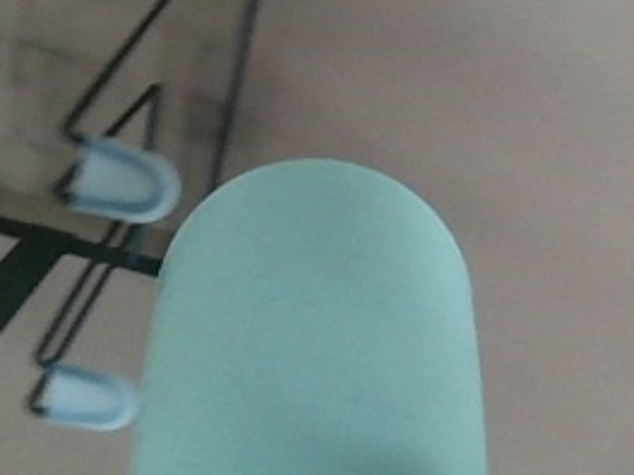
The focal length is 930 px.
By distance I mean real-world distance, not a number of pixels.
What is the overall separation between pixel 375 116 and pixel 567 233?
0.098 meters

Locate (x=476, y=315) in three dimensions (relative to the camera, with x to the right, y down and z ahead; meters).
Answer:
(0.072, 0.035, 0.418)

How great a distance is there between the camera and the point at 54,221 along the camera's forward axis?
420mm

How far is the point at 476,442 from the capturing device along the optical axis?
0.485 feet

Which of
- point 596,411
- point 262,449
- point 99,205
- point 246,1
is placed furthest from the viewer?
point 596,411

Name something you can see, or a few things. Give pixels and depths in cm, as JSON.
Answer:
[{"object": "pale mint green cup", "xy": [296, 428], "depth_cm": 13.1}]

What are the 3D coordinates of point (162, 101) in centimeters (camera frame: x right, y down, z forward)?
(-6.4, -5.6, 38.9)

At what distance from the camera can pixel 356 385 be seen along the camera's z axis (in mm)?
138

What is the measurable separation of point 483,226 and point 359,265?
245 millimetres

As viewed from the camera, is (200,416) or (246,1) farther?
(246,1)

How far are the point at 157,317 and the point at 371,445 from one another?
0.061 metres

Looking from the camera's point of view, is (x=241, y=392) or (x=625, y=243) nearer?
(x=241, y=392)

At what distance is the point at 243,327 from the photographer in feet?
0.494

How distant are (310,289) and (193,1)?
0.241 meters

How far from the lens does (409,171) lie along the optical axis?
390mm

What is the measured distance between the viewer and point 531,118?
0.374 meters

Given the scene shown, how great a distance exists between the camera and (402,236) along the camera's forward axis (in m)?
0.174

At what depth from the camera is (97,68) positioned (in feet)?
1.264
